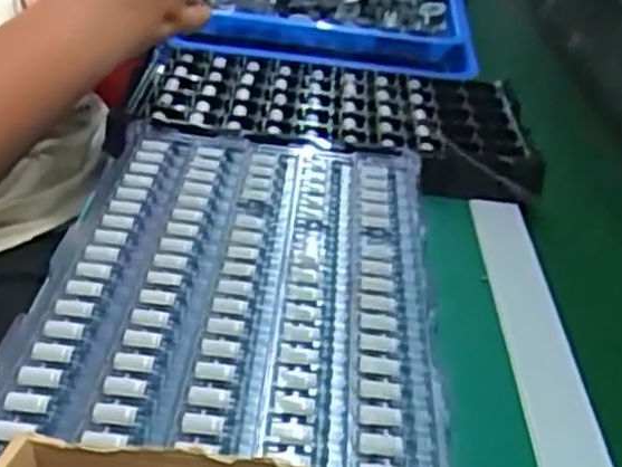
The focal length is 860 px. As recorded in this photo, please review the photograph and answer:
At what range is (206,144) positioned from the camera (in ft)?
2.218

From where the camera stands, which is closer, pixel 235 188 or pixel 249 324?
pixel 249 324

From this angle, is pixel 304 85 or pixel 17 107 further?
pixel 304 85

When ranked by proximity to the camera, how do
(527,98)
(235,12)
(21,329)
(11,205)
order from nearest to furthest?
1. (21,329)
2. (11,205)
3. (235,12)
4. (527,98)

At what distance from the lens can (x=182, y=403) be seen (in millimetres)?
422

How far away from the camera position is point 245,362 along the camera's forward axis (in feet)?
1.503

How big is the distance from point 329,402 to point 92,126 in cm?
48.3

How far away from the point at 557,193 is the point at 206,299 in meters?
1.200

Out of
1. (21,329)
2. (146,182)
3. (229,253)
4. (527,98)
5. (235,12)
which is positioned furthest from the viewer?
(527,98)

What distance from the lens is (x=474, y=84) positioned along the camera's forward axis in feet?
2.841

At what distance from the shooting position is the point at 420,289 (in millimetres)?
543

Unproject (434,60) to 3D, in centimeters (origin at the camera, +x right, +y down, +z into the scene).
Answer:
(12.5, -17.5, 87.2)

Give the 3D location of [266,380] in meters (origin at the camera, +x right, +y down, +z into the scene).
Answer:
(-0.023, 0.076, 0.443)

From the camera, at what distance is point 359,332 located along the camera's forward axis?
486mm

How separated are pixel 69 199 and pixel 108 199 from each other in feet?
0.588

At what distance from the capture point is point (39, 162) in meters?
0.760

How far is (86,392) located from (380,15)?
23.85 inches

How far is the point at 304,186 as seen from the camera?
0.632 metres

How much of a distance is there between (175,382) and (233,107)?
0.363m

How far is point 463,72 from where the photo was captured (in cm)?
87.4

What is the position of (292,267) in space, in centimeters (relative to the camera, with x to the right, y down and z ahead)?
(-1.2, 2.1, 53.5)

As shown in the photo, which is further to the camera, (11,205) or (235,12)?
(235,12)

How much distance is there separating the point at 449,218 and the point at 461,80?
0.251m
